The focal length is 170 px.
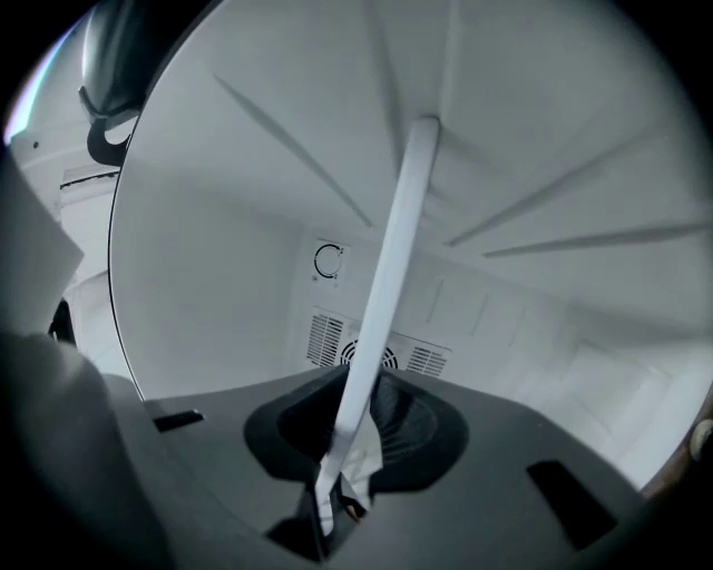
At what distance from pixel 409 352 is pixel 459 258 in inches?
5.50

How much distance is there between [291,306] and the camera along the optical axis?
257 millimetres

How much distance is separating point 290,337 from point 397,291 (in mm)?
260

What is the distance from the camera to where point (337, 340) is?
251 mm

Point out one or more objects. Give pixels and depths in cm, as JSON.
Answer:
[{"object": "fan vent", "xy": [389, 360], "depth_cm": 22.6}]

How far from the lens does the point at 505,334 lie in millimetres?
182

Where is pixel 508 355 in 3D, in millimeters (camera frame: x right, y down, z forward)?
(209, 99, 180)

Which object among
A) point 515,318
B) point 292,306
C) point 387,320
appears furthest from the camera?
point 292,306

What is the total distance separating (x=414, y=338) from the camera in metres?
0.218

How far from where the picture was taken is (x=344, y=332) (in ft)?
0.806

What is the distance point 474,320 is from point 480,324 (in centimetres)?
1.2

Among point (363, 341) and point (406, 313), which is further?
point (406, 313)

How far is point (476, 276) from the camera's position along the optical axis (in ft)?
0.618

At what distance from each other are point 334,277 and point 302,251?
66mm

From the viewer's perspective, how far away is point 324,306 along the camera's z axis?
0.249m

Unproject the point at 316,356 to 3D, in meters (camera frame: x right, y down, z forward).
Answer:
(-0.072, 0.119, 0.263)

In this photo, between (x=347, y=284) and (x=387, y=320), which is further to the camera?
(x=347, y=284)

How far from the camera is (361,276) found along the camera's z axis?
23.0 centimetres
